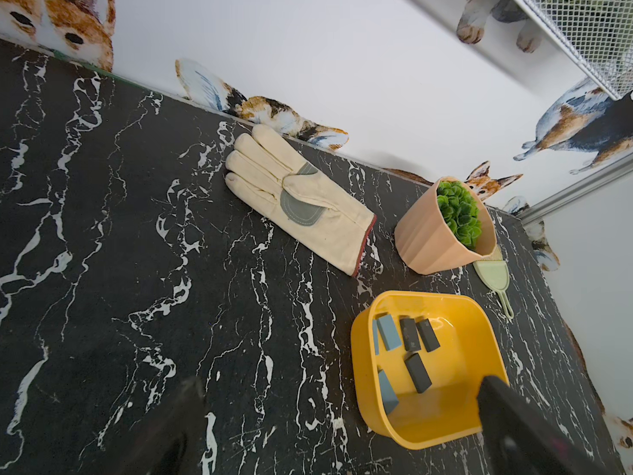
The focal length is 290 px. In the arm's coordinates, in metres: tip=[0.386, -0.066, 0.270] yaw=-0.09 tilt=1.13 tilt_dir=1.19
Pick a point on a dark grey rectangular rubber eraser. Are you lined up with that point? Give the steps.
Dark grey rectangular rubber eraser: pixel (415, 365)
Where the gripper would land if lowered straight down: (207, 417)
Gap right in the picture ≈ 0.262 m
Gap up in the picture ≈ 0.063 m
Picture right, in the arm's axes = (cos(yaw), sin(yaw)) = (cos(-0.09), sin(-0.09)) = (0.996, -0.090)
Picture up, in the arm's axes = (-sin(yaw), cos(yaw)) = (0.090, 0.996)
Move = gap right * picture right + gap up * picture up = 0.262 * (0.996, -0.090) + 0.063 * (0.090, 0.996) = (0.267, 0.039) m
New position = tip + move = (0.386, -0.066) + (0.267, 0.039) = (0.653, -0.027) m
Length of the move = sqrt(0.267^2 + 0.039^2) = 0.270 m
Lined up (within 0.02 m)? 0.270 >= 0.02, so no
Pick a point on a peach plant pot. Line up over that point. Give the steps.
Peach plant pot: pixel (432, 250)
Where the gripper would land if lowered straight down: (207, 417)
Gap right in the picture ≈ 0.259 m
Gap up in the picture ≈ 0.205 m
Picture right, in the arm's axes = (cos(yaw), sin(yaw)) = (cos(-0.09), sin(-0.09)) = (0.996, -0.090)
Picture up, in the arm's axes = (-sin(yaw), cos(yaw)) = (0.090, 0.996)
Move = gap right * picture right + gap up * picture up = 0.259 * (0.996, -0.090) + 0.205 * (0.090, 0.996) = (0.276, 0.181) m
New position = tip + move = (0.386, -0.066) + (0.276, 0.181) = (0.662, 0.115) m
Length of the move = sqrt(0.276^2 + 0.181^2) = 0.330 m
Lined up already (within 0.02 m)? 0.330 >= 0.02, so no
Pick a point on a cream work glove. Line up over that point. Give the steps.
Cream work glove: pixel (274, 180)
Where the gripper would land if lowered straight down: (207, 417)
Gap right in the picture ≈ 0.023 m
Gap up in the picture ≈ 0.282 m
Picture right, in the arm's axes = (cos(yaw), sin(yaw)) = (cos(-0.09), sin(-0.09)) = (0.996, -0.090)
Picture up, in the arm's axes = (-sin(yaw), cos(yaw)) = (0.090, 0.996)
Move = gap right * picture right + gap up * picture up = 0.023 * (0.996, -0.090) + 0.282 * (0.090, 0.996) = (0.048, 0.279) m
New position = tip + move = (0.386, -0.066) + (0.048, 0.279) = (0.434, 0.213) m
Length of the move = sqrt(0.048^2 + 0.279^2) = 0.283 m
Lined up already (within 0.02 m)? 0.283 >= 0.02, so no
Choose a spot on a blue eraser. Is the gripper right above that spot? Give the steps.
Blue eraser: pixel (392, 339)
Where the gripper would land if lowered straight down: (207, 417)
Gap right in the picture ≈ 0.225 m
Gap up in the picture ≈ 0.092 m
Picture right, in the arm's axes = (cos(yaw), sin(yaw)) = (cos(-0.09), sin(-0.09)) = (0.996, -0.090)
Picture up, in the arm's axes = (-sin(yaw), cos(yaw)) = (0.090, 0.996)
Move = gap right * picture right + gap up * picture up = 0.225 * (0.996, -0.090) + 0.092 * (0.090, 0.996) = (0.232, 0.071) m
New position = tip + move = (0.386, -0.066) + (0.232, 0.071) = (0.618, 0.005) m
Length of the move = sqrt(0.232^2 + 0.071^2) = 0.243 m
Lined up (within 0.02 m)? 0.243 >= 0.02, so no
